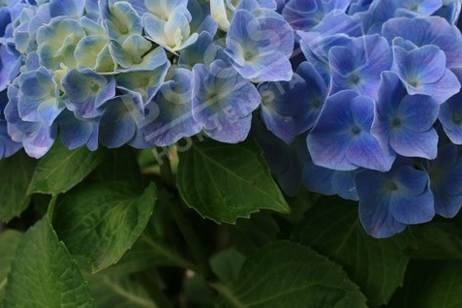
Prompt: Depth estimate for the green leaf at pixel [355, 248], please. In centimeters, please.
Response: Its depth is about 57.3 centimeters.

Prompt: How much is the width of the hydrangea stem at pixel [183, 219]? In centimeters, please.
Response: Looks like 0.7 centimeters.

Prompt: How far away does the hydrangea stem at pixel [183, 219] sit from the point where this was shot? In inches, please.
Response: About 23.6 inches.

